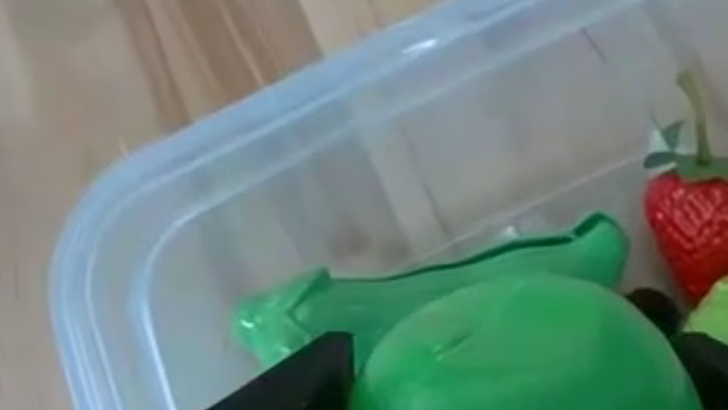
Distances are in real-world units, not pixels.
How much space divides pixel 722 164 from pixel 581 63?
0.190 feet

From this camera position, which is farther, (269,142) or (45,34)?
(45,34)

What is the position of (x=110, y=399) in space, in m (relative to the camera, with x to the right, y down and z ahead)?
(-0.070, 0.055, 0.211)

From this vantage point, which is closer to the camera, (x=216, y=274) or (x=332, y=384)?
(x=332, y=384)

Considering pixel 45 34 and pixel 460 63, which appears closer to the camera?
pixel 460 63

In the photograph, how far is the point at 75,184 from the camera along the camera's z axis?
234 millimetres

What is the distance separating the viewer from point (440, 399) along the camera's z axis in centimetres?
8.1

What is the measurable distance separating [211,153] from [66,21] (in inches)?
2.87

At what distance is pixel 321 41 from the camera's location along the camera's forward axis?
0.226 meters

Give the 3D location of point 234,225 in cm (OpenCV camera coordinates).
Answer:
(-3.6, 0.6, 21.6)

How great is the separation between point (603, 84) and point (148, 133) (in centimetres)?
13.6

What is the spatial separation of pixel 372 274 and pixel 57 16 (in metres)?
0.139

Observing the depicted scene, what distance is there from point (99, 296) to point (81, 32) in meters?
0.088

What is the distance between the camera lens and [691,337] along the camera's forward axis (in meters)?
0.097

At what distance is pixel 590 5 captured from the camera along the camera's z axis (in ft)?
0.676

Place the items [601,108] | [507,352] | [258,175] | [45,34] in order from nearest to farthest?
[507,352] → [601,108] → [258,175] → [45,34]

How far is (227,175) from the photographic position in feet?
0.724

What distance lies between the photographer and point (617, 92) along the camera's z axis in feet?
0.646

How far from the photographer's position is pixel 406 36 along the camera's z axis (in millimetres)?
218

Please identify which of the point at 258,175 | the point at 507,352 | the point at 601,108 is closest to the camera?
the point at 507,352

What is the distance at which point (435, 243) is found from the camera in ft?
0.652

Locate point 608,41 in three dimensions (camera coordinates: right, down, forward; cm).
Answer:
(7.0, -4.7, 20.2)

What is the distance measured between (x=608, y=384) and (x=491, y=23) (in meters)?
0.153
